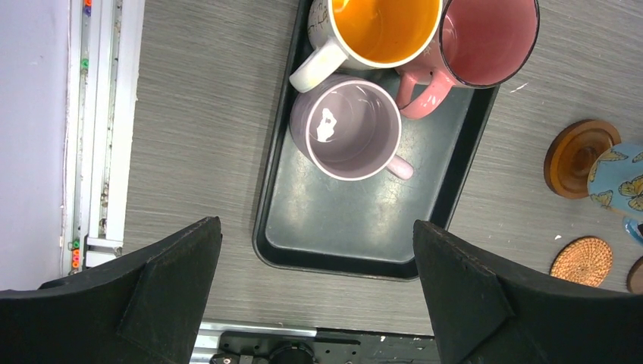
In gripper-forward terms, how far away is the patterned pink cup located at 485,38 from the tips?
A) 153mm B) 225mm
B)
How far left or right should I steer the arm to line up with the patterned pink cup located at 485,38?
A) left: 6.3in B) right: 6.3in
B)
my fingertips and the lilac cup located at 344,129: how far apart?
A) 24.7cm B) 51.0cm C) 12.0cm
A)
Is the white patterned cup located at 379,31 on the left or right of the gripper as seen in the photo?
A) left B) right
B)
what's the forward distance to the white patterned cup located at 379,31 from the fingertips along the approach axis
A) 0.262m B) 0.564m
A)
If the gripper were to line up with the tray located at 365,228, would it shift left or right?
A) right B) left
A)
